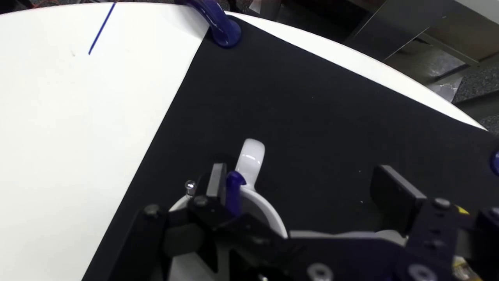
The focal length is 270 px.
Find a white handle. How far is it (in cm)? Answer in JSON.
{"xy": [252, 154], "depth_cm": 19.6}
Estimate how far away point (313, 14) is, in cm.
75.1
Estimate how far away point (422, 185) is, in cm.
28.1
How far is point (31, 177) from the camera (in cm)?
26.9
